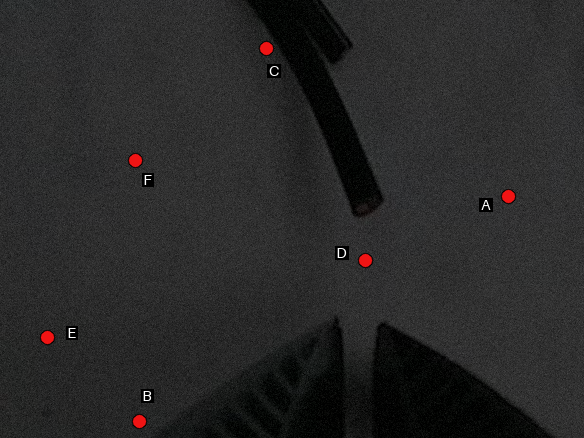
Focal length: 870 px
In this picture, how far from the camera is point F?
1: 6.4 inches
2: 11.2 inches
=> 1
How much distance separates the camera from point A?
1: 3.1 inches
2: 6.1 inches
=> 2
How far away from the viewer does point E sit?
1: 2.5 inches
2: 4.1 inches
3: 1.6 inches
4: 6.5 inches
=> 4
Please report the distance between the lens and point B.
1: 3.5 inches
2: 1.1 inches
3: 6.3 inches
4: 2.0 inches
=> 3
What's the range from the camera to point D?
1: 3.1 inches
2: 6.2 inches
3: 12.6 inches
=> 2
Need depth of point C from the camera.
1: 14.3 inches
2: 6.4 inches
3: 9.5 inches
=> 2
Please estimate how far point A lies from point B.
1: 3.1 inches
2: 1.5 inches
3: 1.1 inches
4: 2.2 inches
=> 1
